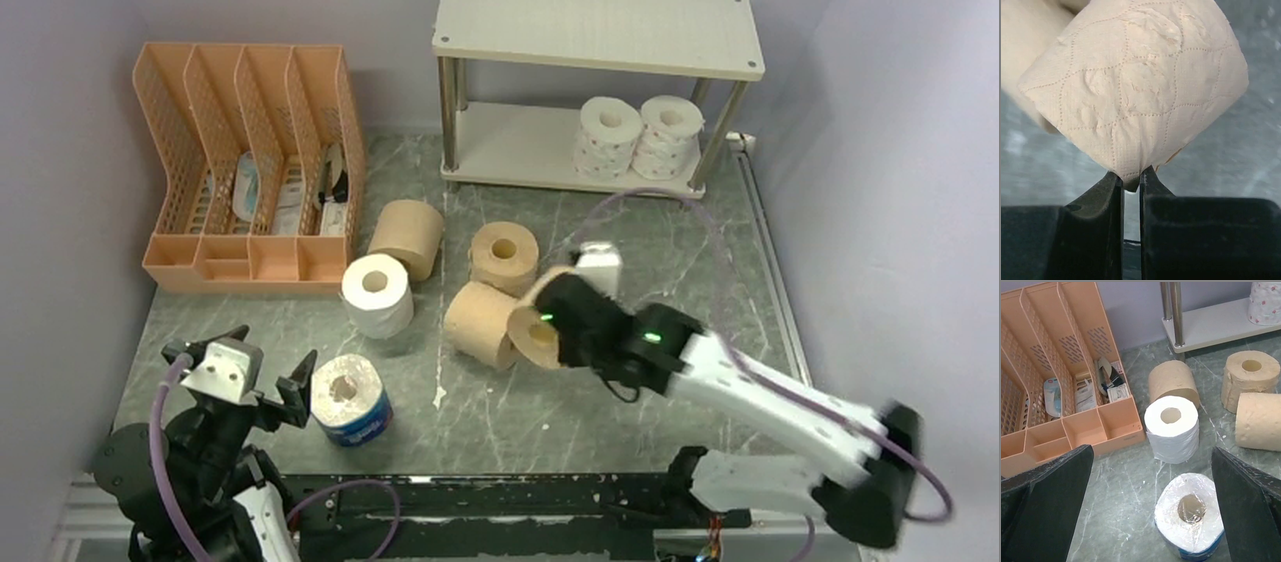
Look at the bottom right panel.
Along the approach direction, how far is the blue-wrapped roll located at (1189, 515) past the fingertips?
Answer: 2.6cm.
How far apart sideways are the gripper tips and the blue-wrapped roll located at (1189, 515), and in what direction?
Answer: Right by 3.9cm.
